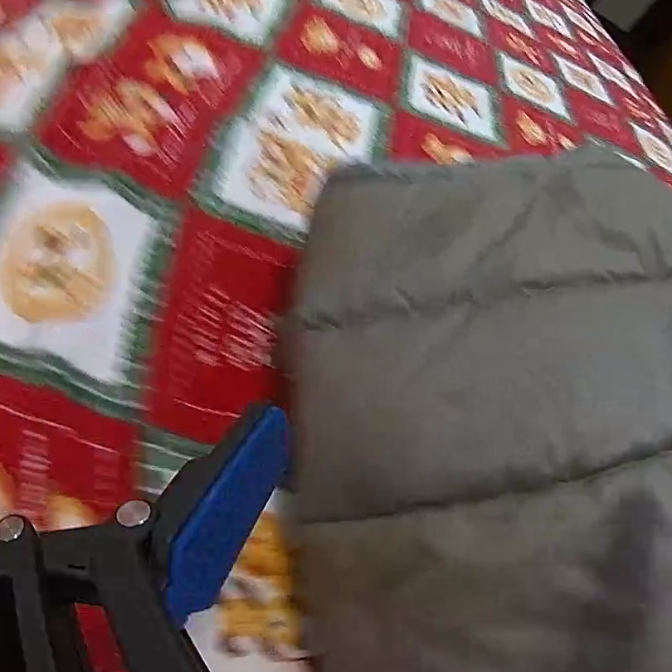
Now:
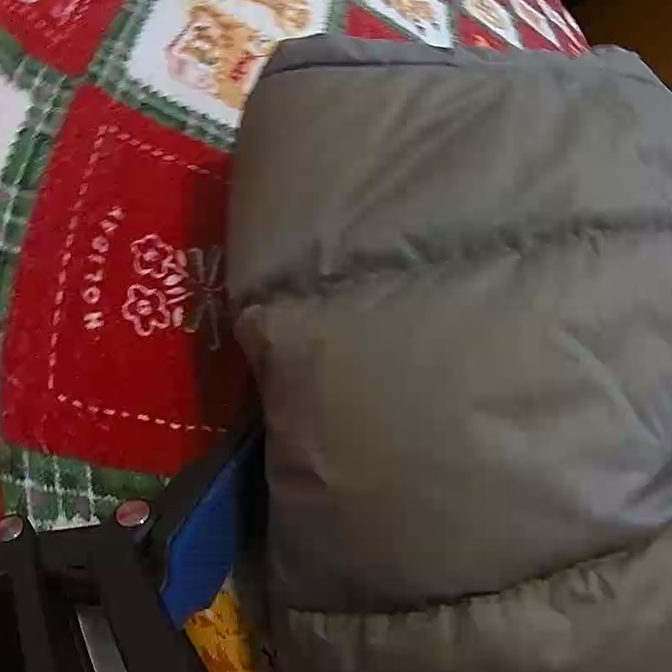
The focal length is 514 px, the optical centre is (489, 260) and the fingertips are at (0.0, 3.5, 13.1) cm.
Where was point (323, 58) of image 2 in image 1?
[358, 175]
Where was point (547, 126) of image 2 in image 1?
[510, 213]
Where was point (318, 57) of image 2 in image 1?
[355, 174]
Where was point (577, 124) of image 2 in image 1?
[529, 212]
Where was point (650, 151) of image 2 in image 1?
[586, 226]
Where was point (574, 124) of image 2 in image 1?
[528, 212]
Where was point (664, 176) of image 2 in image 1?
[597, 245]
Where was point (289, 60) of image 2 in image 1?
[336, 176]
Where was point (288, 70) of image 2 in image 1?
[335, 183]
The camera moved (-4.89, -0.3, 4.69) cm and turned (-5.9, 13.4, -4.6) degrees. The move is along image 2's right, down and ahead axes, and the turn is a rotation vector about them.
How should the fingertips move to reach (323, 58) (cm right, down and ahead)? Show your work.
Same point in image 1: (358, 175)
Lens distortion: too large to triangulate
Depth ≈ 11.3 cm
Right of the camera ≈ -4.0 cm
Down from the camera ≈ -4.9 cm
From the fingertips = (right, down, depth) - fingertips = (-4.0, -4.9, 11.3) - (0.0, 3.5, 13.1) = (-4.0, -8.4, -1.8) cm
Is that point where the fingertips would close? no
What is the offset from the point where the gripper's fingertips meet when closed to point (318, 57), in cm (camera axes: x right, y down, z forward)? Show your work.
Same point in image 1: (355, 174)
Lens distortion: too large to triangulate
Depth ≈ 11.3 cm
Right of the camera ≈ -4.2 cm
Down from the camera ≈ -4.9 cm
From the fingertips = (right, down, depth) - fingertips = (-4.2, -4.9, 11.3) - (0.0, 3.5, 13.1) = (-4.2, -8.4, -1.8) cm
Is that point where the fingertips would close? no
